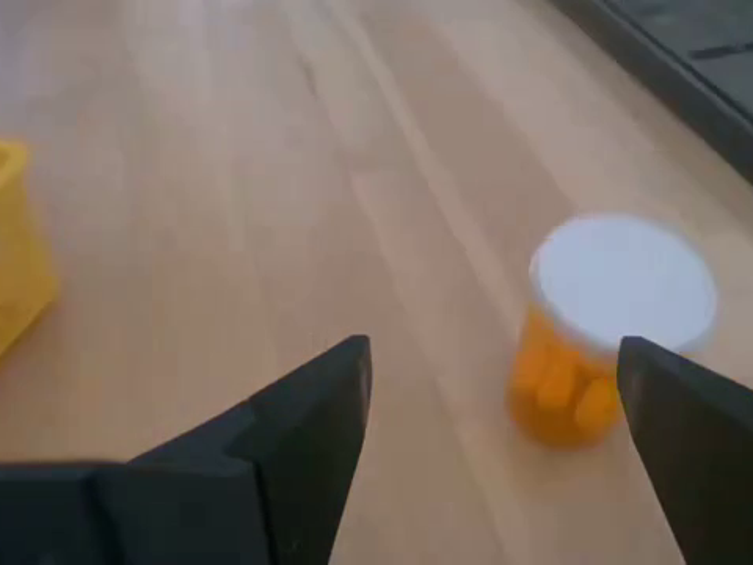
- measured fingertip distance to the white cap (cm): 5.0
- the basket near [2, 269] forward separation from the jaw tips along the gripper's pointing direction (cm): 5.5
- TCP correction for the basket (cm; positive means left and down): 15.3, -0.4
